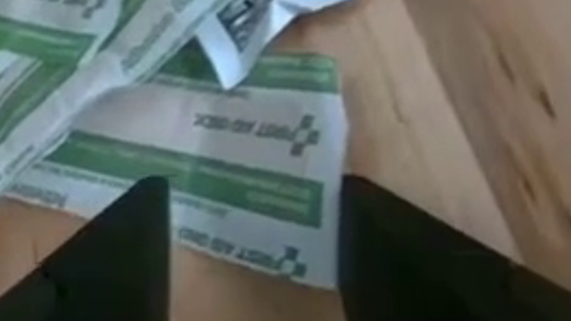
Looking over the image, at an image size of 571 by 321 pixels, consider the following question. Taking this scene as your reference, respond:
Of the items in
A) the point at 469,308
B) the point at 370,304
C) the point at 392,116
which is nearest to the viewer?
the point at 469,308

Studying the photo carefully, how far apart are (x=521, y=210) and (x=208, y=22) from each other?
58mm

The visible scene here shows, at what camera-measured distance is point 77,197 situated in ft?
0.43

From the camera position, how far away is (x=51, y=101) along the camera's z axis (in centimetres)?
13.3

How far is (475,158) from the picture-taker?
109 mm

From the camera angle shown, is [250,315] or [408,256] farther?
[250,315]

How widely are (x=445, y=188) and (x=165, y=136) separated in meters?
0.05

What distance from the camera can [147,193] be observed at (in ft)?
0.32

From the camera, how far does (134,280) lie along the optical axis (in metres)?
0.07

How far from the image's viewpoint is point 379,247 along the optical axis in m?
0.09

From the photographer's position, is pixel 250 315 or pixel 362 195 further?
pixel 250 315

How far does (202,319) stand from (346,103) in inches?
1.72

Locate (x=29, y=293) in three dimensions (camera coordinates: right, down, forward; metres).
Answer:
(-0.025, 0.013, 0.068)

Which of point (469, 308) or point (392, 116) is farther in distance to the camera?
point (392, 116)

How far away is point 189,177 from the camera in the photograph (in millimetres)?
124

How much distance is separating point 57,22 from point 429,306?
92 mm

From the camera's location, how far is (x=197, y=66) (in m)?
0.12

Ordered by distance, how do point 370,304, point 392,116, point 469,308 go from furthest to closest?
point 392,116, point 370,304, point 469,308

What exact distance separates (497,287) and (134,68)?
77mm

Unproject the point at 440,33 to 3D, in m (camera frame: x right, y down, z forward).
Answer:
(0.024, -0.020, 0.112)

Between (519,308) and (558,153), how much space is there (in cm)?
4.2

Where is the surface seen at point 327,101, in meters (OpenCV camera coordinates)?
(0.006, -0.010, 0.116)

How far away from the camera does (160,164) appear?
126 millimetres
